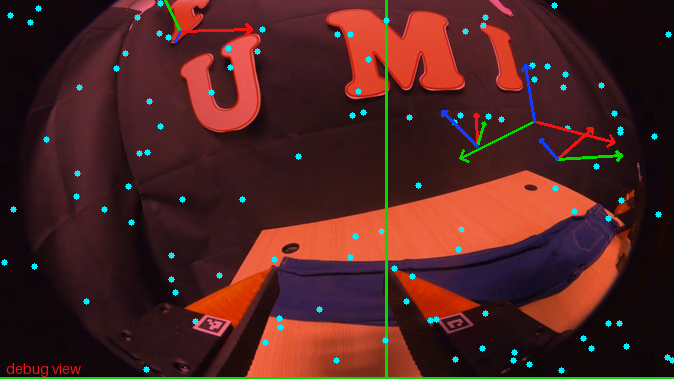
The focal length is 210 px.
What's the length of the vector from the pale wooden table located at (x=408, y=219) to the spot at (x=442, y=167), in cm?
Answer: 21.9
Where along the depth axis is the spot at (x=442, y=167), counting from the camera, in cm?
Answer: 60.7
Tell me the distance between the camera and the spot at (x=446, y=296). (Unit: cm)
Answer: 9.4
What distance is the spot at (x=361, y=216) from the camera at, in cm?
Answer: 67.8
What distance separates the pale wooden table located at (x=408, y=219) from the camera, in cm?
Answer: 60.1
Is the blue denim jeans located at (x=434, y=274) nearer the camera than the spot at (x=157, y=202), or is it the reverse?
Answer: blue denim jeans located at (x=434, y=274)
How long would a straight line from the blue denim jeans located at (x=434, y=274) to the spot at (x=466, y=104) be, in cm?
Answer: 53.6
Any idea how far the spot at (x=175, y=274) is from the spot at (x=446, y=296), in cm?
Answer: 85.4
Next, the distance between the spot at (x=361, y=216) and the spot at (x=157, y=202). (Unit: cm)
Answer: 71.9
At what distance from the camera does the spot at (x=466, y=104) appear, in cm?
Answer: 49.3
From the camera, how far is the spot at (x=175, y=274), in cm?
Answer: 54.6
